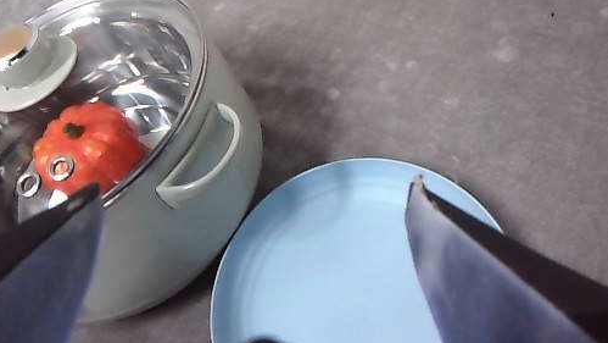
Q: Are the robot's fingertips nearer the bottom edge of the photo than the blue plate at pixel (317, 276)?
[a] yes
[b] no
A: [b]
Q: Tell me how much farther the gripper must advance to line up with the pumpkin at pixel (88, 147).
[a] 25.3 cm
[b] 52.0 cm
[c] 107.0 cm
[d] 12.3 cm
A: [a]
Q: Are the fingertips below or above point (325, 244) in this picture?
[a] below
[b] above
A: [b]
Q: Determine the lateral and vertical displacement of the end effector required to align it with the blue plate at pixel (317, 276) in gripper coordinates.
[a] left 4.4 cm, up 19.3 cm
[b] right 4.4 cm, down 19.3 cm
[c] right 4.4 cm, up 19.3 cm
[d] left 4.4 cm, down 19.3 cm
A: [b]
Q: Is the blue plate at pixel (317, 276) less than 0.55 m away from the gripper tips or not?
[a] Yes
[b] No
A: [a]
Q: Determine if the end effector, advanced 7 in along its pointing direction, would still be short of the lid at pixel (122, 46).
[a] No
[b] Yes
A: [b]
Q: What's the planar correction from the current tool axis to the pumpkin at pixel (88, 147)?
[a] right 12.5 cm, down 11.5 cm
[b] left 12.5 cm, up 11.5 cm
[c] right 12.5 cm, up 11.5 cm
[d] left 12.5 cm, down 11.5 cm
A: [d]
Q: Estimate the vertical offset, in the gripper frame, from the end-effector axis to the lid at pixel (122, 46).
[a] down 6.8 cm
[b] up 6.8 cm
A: [a]
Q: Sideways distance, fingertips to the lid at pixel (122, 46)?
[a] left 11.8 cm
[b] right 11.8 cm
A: [a]
